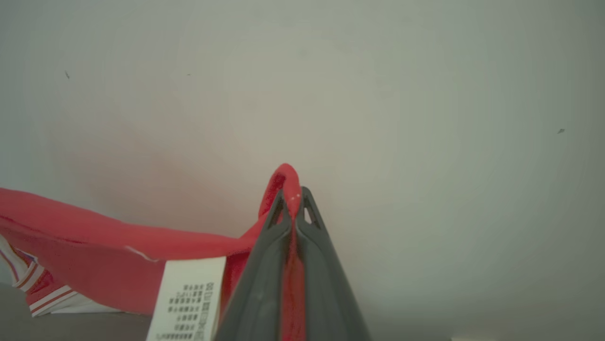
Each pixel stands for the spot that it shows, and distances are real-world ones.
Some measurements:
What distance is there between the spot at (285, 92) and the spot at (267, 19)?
7.1 cm.
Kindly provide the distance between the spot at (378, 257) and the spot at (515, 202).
18.8 cm.
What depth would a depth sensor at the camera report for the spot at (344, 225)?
31.5 cm.
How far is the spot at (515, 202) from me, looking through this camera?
28.4 cm.
